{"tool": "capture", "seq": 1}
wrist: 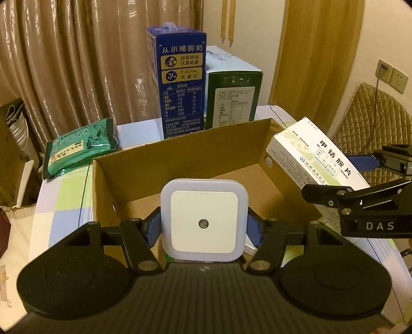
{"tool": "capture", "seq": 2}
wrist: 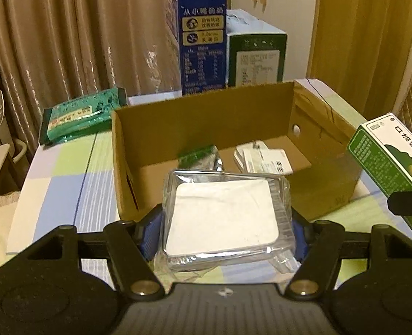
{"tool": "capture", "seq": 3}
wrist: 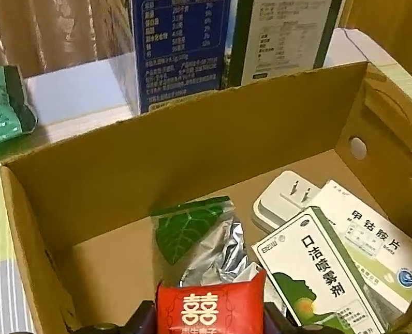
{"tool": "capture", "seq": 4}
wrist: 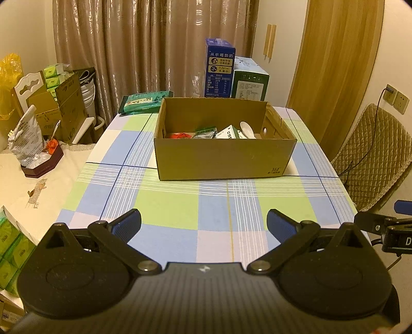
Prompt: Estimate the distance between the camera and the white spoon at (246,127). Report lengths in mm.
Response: 534 mm

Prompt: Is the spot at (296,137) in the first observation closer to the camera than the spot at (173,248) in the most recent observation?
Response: yes

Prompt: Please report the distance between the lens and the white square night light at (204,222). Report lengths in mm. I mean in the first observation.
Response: 125 mm

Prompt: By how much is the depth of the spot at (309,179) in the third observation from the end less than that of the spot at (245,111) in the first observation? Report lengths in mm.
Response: 108 mm

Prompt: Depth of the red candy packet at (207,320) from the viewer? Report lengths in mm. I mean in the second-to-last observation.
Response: 102 mm

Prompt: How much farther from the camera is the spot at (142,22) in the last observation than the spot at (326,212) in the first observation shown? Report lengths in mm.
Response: 987 mm

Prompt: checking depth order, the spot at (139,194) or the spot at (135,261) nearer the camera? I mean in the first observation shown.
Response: the spot at (135,261)

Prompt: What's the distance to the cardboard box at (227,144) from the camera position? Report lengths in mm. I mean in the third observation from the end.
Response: 511 mm

